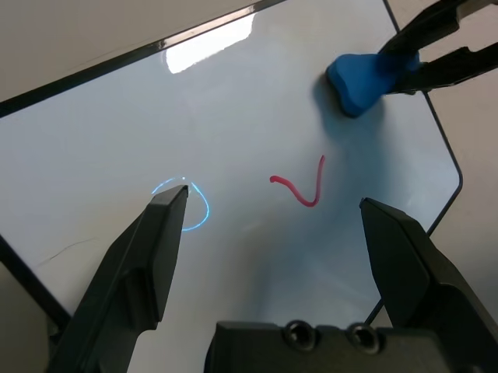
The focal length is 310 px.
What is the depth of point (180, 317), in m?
0.149
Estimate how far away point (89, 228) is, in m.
0.130
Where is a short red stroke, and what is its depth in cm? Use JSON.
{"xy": [275, 179], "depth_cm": 18.8}
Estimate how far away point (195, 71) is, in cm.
16.4
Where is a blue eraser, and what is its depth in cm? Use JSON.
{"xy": [362, 78], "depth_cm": 20.5}
